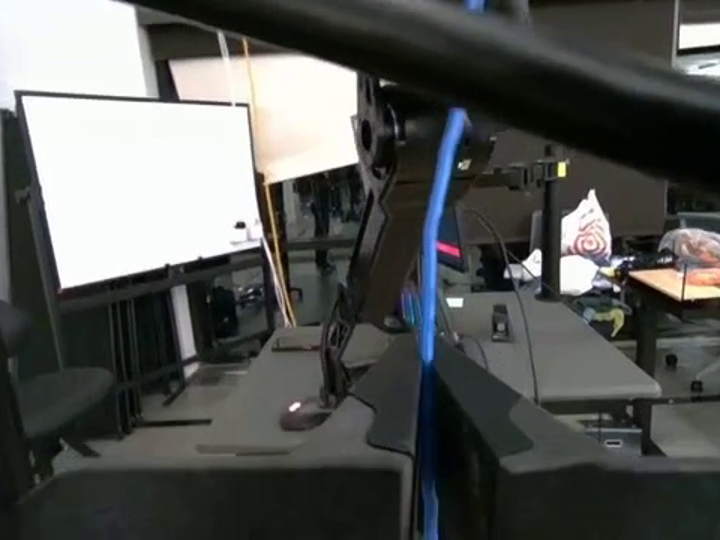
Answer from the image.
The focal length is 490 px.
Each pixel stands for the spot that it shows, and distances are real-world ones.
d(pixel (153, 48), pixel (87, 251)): 146 cm.
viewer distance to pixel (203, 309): 328 cm.
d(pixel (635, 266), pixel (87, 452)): 273 cm.
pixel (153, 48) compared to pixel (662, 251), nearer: Pixel (662, 251).
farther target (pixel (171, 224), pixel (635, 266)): Pixel (171, 224).
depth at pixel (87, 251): 237 cm.
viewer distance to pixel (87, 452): 235 cm.
